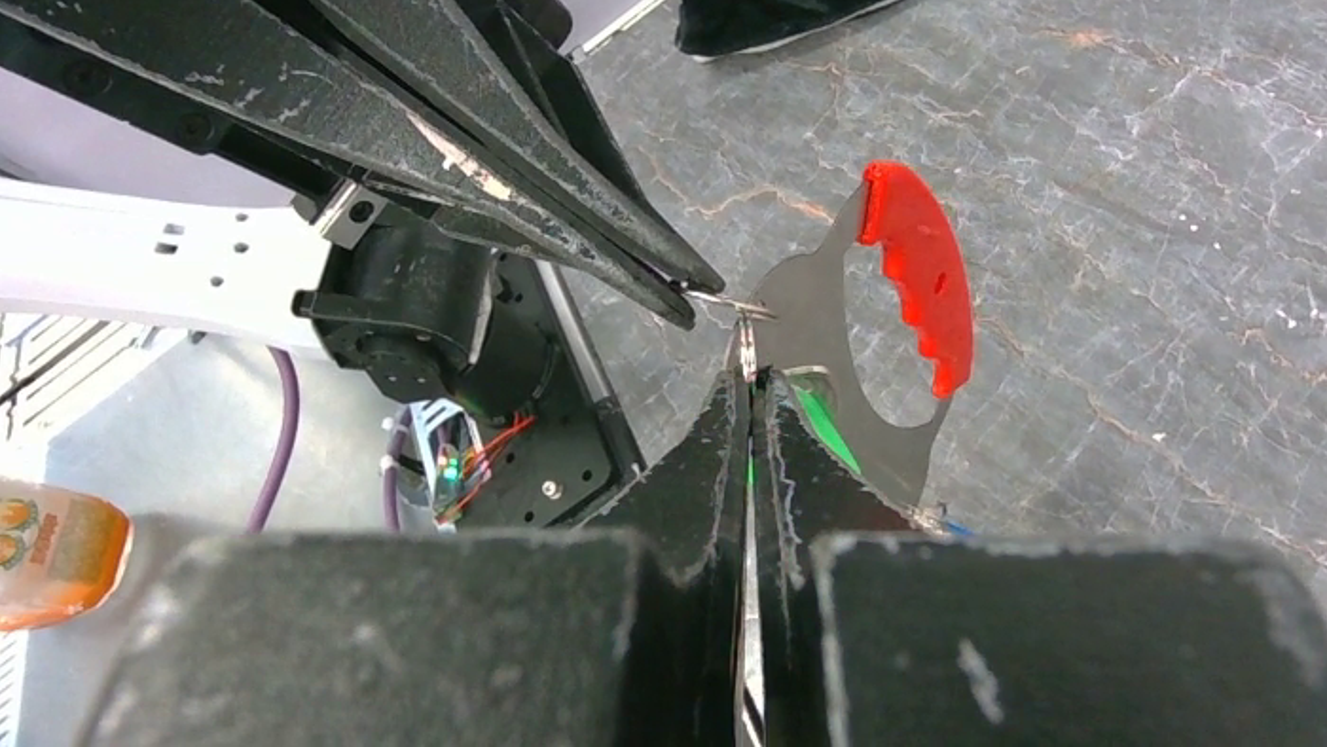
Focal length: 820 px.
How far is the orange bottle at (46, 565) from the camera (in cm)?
54.1
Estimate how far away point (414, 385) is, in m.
0.41
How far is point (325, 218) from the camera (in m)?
0.19
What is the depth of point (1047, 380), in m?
0.38
